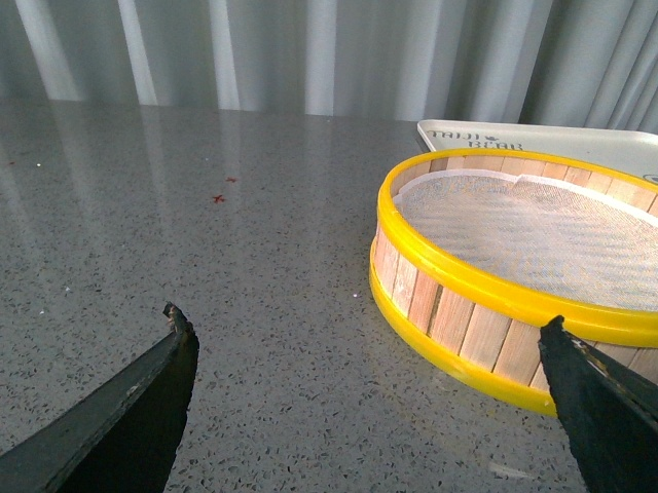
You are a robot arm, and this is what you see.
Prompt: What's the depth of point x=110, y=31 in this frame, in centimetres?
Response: About 64.8 cm

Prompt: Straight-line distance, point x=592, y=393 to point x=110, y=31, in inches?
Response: About 31.2 in

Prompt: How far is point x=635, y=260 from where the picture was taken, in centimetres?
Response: About 28.8 cm

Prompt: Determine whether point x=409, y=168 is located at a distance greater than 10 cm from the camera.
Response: Yes

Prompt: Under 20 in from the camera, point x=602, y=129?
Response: No

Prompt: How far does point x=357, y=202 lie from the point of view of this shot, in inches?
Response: About 16.2 in

